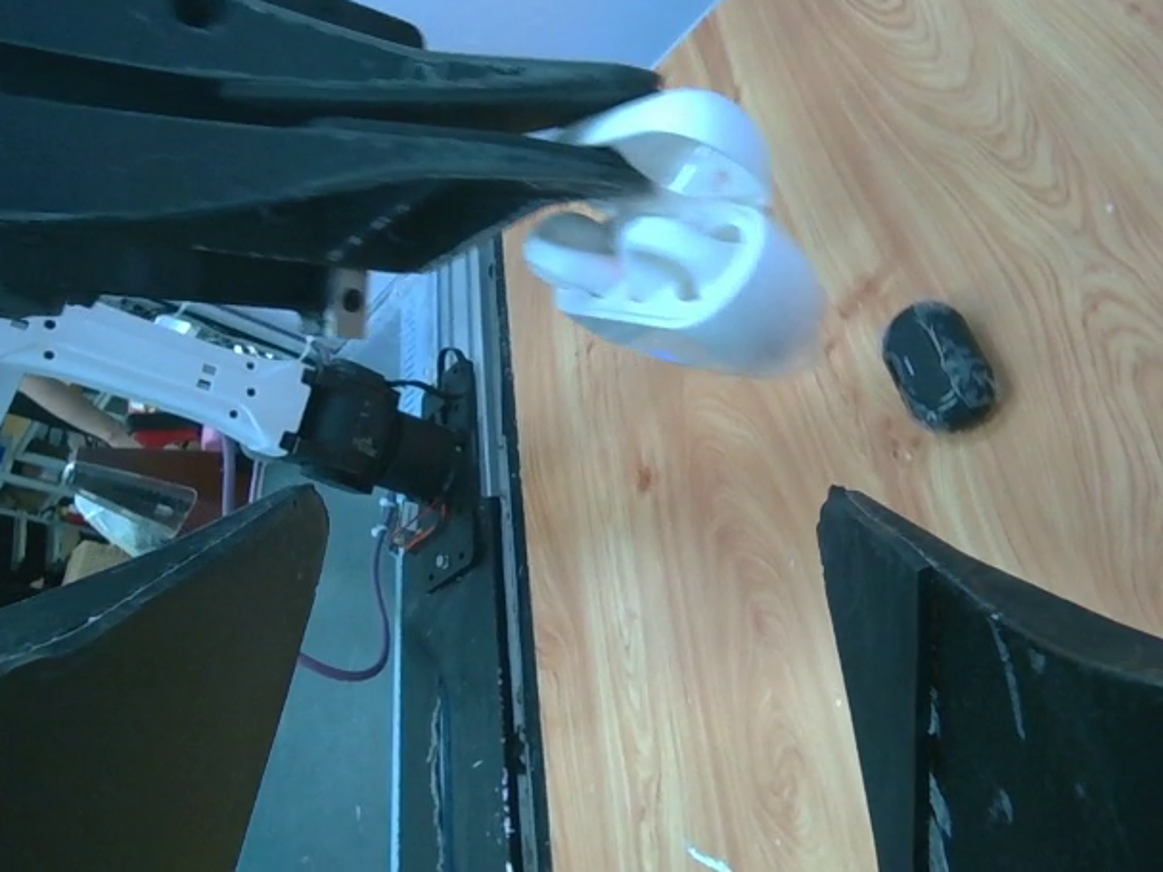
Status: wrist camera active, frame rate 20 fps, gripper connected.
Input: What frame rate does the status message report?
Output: The reported frame rate is 20 fps.
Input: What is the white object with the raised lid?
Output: It is an open case for wireless earbuds.
Input: real length of the black case at pixel (x=939, y=365)? Roughly is fine.
Output: About 62mm.
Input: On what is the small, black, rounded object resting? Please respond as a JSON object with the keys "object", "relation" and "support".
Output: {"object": "small black rounded object", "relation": "on", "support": "wood-grain surface"}
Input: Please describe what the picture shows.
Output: Black robotic gripper fingers appear above a wood-grain surface, with an open white earbud case at the tips of one gripper and a small black rounded object lying on the surface.
Input: Let me know whether the black case at pixel (x=939, y=365) exceeds 20mm in width.
Output: Yes.
